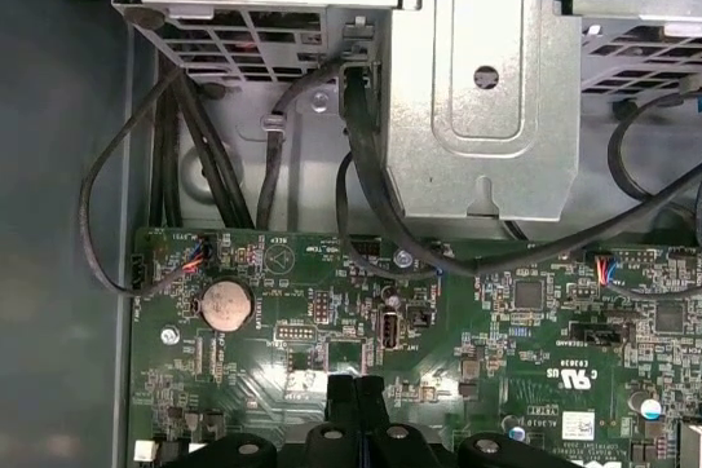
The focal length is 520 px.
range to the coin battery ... 204 mm
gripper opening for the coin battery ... 21 mm
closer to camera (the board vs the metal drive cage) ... The metal drive cage
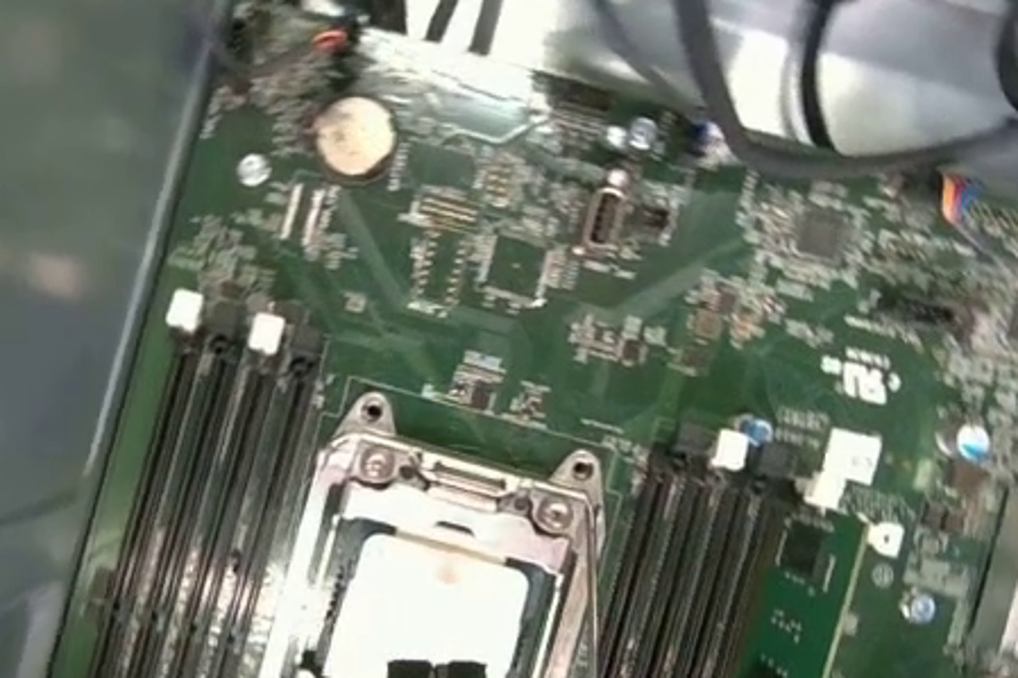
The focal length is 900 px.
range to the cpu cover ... 226 mm
